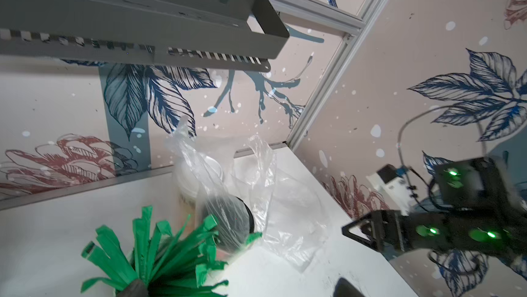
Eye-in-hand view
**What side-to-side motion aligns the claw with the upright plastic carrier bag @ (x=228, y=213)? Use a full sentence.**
Measured sideways from the fingers, the position of the upright plastic carrier bag @ (x=228, y=213) is 0.012 metres to the left.

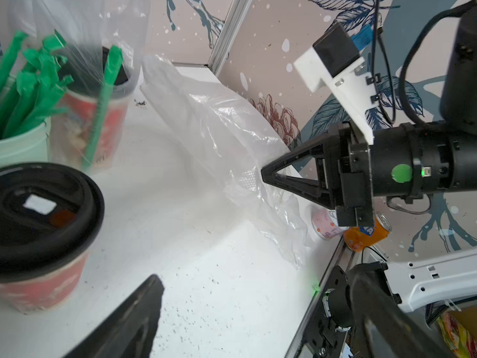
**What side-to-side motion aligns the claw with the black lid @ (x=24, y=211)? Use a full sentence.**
Measured sideways from the fingers, the position of the black lid @ (x=24, y=211) is 0.164 metres to the left.

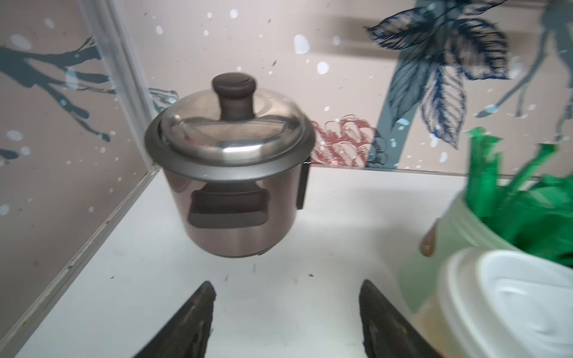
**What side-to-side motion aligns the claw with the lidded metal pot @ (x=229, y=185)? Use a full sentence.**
Measured sideways from the fingers, the position of the lidded metal pot @ (x=229, y=185) is 0.055 metres to the left.

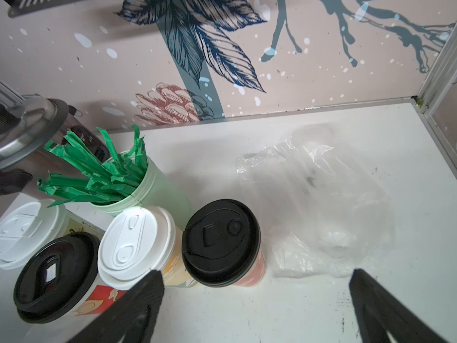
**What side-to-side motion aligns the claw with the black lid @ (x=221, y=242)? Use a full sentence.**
Measured sideways from the fingers, the position of the black lid @ (x=221, y=242) is 0.038 metres to the left.

